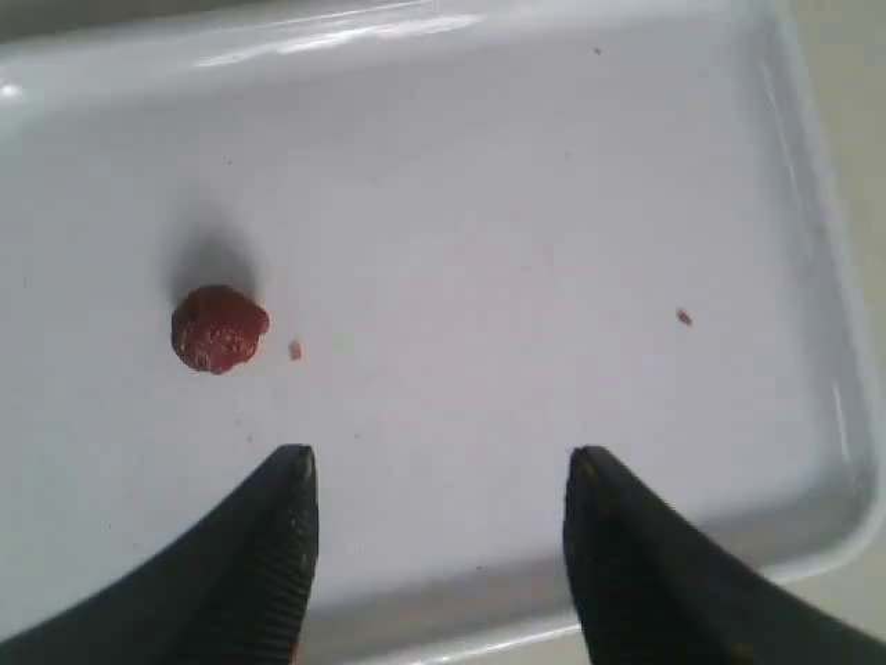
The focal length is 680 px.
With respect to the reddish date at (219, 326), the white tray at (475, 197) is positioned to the right in the frame.
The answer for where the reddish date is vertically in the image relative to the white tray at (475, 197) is down.
